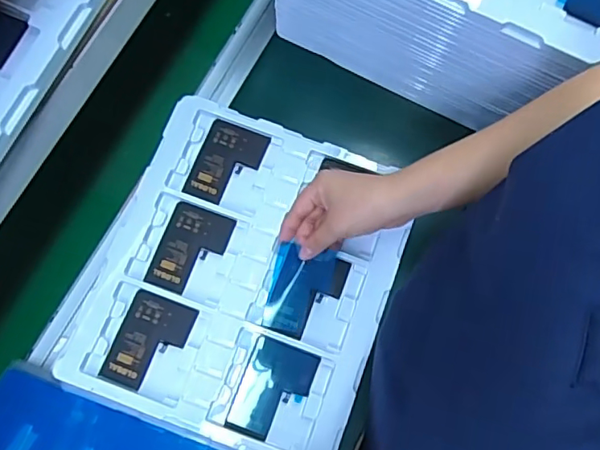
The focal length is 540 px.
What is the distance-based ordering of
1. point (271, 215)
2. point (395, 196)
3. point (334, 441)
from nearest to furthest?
point (395, 196) → point (334, 441) → point (271, 215)

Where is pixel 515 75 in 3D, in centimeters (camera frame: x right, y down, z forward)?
(20.2, -14.1, 50.3)

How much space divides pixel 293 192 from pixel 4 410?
0.347m

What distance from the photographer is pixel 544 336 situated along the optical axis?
0.203 metres

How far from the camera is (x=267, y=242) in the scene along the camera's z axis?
55.0cm

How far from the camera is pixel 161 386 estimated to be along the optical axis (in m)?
0.515

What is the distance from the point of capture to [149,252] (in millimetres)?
548

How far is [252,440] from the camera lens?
50.7cm

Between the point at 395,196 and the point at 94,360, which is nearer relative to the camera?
the point at 395,196

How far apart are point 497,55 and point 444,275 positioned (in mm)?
273

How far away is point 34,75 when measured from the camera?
363mm

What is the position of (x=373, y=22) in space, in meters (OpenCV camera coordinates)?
(0.074, -0.204, 0.542)

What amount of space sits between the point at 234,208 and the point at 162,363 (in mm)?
170

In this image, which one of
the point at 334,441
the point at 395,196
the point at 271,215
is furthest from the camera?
the point at 271,215

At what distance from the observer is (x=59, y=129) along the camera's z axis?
17.05 inches

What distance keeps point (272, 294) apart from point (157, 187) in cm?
16.4

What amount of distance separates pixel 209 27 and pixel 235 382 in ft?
1.641

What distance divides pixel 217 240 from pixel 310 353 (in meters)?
0.149

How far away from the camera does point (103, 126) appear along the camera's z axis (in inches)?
26.18

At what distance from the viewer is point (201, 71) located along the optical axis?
737 millimetres

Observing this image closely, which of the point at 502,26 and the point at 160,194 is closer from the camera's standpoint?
the point at 502,26

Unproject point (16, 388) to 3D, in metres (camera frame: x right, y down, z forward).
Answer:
(-0.274, 0.158, 0.519)
